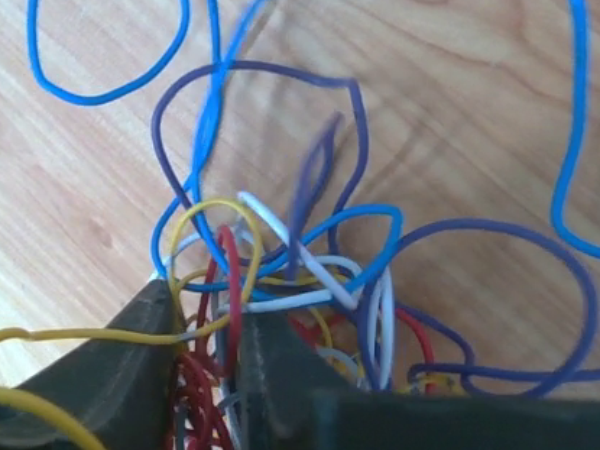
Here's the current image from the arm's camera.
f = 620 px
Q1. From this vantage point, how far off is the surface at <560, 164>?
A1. 12.2 cm, roughly.

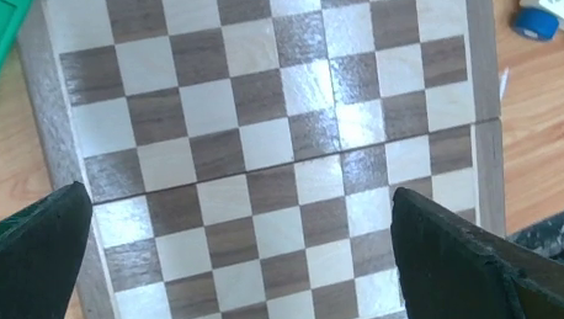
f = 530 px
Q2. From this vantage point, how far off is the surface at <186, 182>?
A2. 31.8 cm, roughly.

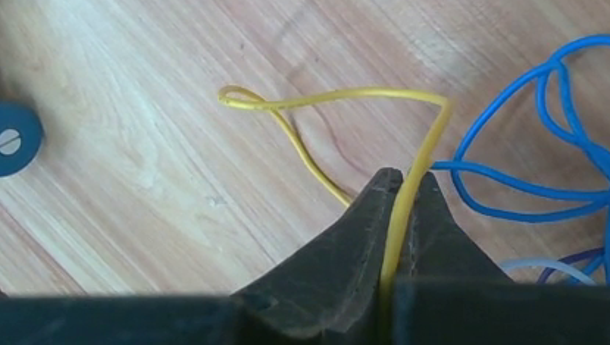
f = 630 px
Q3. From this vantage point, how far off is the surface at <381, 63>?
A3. 15.5 cm, roughly.

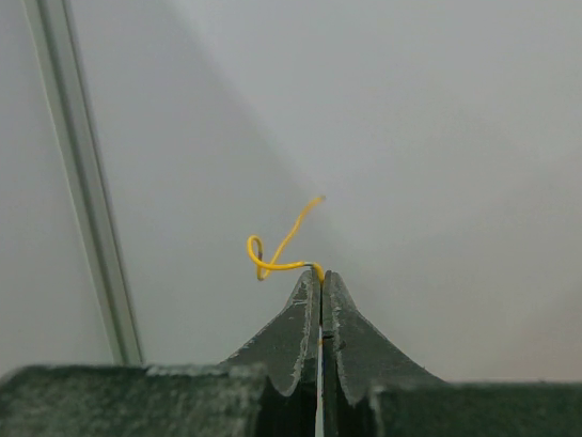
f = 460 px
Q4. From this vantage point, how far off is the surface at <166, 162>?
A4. 54.4 cm, roughly.

